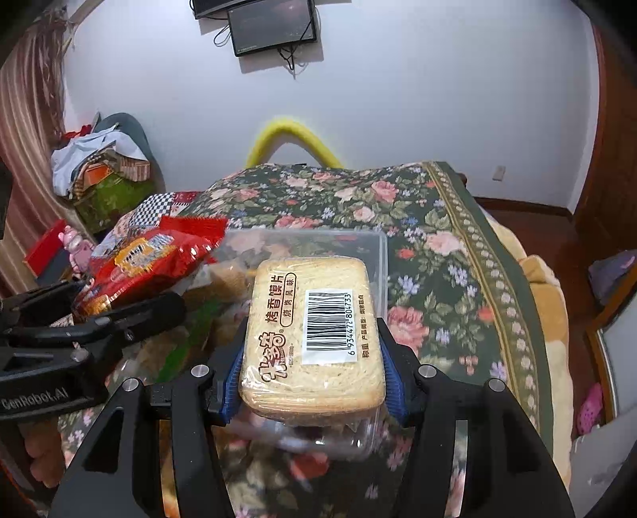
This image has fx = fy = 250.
Looking at this photo, what's the depth of the spot at column 448, row 296, in cm? Tell me briefly.

Depth: 21.7 centimetres.

How far does the spot at column 272, row 469 lie from the point of view of this shot, in cm? Answer in a sentence.

I'd estimate 13.3 centimetres.

Depth estimate for the spot at column 472, row 306, please. I need it in cm. Tell me briefly.

20.0 centimetres or so.

How distant is the spot at column 472, row 306 from the spot at column 314, row 103, in cm? Tell me briefly.

Roughly 119.2 centimetres in a straight line.

Give an estimate of the distance between the spot at column 448, row 296 and the spot at column 337, row 188. I need it in cm. Tell me briefly.

35.9 centimetres

